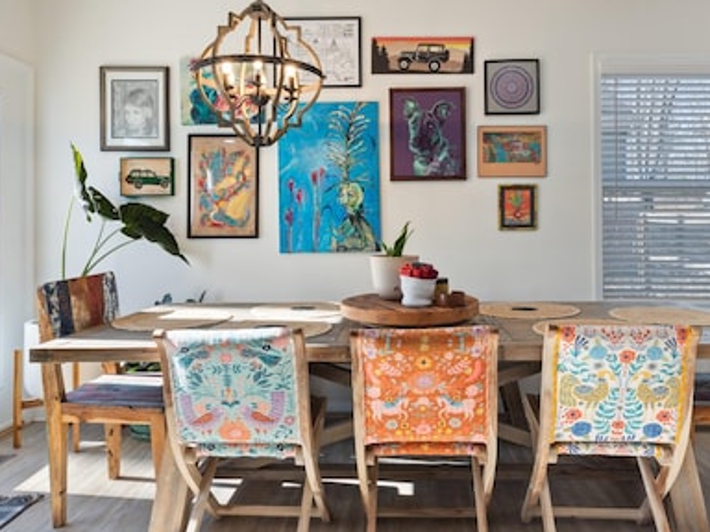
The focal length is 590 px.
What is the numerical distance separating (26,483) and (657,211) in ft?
12.0

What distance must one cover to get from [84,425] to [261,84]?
258 cm

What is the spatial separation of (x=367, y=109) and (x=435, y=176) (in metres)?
0.58

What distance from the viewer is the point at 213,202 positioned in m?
3.61

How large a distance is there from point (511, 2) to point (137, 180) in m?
2.51

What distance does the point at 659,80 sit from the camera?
3.43 m

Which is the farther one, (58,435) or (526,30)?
(526,30)

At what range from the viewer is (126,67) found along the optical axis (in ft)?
11.8

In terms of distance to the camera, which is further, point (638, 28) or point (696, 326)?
point (638, 28)

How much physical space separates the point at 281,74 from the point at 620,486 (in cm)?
221

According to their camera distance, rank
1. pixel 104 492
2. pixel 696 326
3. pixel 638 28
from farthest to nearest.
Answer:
pixel 638 28 > pixel 104 492 > pixel 696 326

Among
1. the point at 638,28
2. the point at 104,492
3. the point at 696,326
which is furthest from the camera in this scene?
the point at 638,28

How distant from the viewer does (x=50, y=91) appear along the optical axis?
3.65m

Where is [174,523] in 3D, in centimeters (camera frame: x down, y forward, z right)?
(92, 220, -64)

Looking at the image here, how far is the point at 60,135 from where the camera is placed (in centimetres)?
366

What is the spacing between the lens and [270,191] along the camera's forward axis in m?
3.59

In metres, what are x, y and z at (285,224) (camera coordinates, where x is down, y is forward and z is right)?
(-0.26, 3.59, -0.41)

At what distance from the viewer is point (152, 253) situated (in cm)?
370

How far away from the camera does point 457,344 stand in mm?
1692

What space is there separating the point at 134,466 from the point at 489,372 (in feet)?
6.66

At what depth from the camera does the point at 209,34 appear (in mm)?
3572

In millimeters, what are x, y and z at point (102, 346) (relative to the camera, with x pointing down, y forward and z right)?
(265, 2056, -842)

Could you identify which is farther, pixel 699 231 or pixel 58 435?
pixel 699 231
